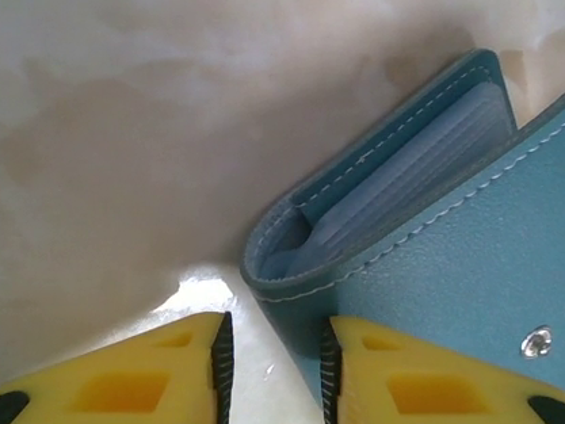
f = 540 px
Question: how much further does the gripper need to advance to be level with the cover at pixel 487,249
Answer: Ignoring sideways offset, the cover at pixel 487,249 is ahead of the fingertips along the gripper's pointing direction by 1.3cm.

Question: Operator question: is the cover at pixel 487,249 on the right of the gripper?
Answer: yep

